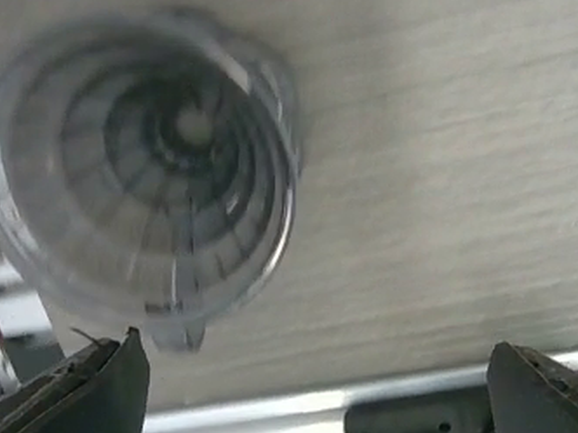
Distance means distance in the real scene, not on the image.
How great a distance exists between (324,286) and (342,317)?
0.02 metres

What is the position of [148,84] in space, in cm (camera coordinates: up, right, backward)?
(5.1, -5.5, -27.7)

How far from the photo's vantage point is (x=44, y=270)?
10.01 inches

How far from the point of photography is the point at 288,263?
31.4 centimetres

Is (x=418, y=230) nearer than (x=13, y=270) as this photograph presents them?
Yes

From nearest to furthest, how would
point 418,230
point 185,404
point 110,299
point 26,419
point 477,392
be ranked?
1. point 26,419
2. point 110,299
3. point 418,230
4. point 477,392
5. point 185,404

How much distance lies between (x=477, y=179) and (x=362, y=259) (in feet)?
0.20

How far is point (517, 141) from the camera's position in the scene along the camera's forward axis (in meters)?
0.28

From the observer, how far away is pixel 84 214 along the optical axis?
27.1 cm

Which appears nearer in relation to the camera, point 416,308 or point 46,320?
point 416,308

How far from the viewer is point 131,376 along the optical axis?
14.2 cm

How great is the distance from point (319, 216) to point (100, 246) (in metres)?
0.09

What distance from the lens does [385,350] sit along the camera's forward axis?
325mm

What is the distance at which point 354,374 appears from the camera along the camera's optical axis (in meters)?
0.33

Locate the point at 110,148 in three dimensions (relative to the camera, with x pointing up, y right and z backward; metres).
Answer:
(0.027, -0.072, -0.283)

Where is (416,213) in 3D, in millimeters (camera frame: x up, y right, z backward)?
(1, 56, -298)

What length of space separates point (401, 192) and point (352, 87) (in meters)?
0.05

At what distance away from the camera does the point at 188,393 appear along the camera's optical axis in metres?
0.35

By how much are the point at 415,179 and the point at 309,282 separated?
6.9cm

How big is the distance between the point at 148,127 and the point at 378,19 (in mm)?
102

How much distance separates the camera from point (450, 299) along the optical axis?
311 millimetres

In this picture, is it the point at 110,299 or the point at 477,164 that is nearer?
the point at 110,299

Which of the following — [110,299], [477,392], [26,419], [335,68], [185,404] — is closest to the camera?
[26,419]
